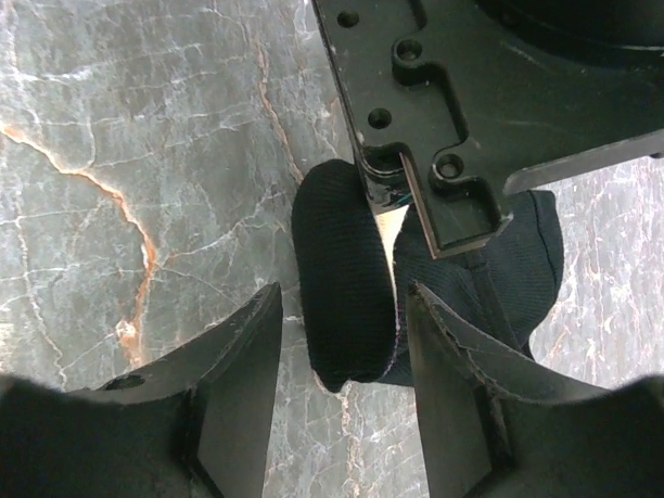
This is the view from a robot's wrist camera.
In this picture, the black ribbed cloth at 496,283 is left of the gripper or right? Right
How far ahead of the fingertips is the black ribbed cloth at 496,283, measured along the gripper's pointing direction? 1.7 in
